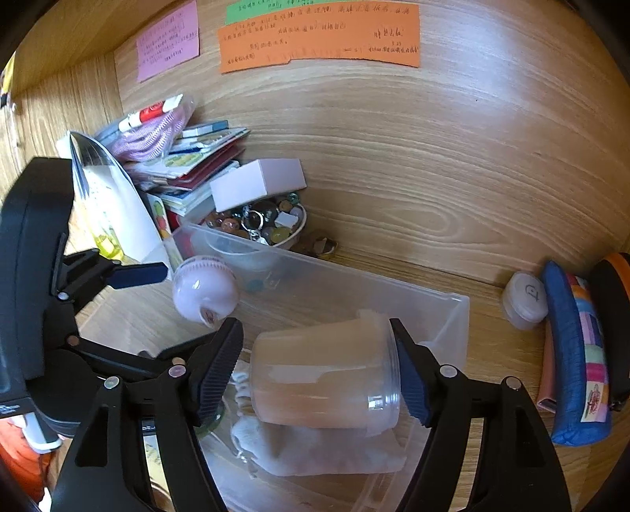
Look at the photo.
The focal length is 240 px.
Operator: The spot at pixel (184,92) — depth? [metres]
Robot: 0.23
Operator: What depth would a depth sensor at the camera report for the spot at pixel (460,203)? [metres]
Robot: 0.20
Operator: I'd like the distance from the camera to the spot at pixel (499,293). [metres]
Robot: 0.22
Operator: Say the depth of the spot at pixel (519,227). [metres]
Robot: 0.18
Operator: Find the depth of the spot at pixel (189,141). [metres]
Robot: 0.21
